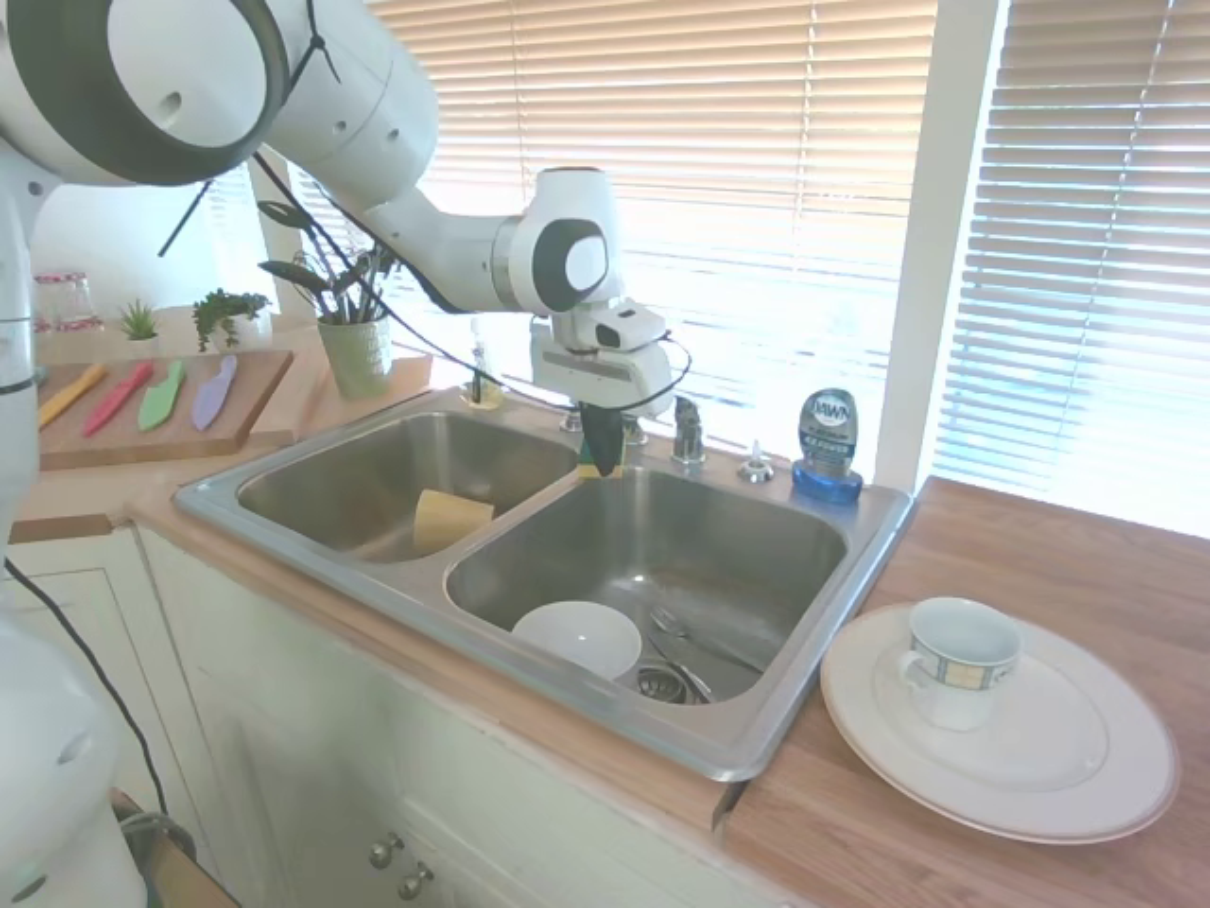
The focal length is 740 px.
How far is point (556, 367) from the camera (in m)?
0.86
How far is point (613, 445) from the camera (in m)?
0.87
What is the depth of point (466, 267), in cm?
70.0
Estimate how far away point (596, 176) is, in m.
0.73
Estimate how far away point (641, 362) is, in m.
0.76
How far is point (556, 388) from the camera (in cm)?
88.0
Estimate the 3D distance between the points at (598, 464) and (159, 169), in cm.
60.4
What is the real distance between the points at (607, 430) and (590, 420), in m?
0.03
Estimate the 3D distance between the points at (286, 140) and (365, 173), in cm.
5.3
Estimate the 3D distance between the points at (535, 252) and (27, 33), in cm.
40.2
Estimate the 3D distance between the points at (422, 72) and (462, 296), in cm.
24.3
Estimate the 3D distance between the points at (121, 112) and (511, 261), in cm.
38.2
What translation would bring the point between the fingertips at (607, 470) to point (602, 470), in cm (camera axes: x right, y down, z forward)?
-0.7, 0.0, -1.1
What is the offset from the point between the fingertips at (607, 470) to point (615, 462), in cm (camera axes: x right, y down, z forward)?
0.9, -0.9, -1.0
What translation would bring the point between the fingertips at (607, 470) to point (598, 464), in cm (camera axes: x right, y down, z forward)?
-1.1, -0.7, -1.0
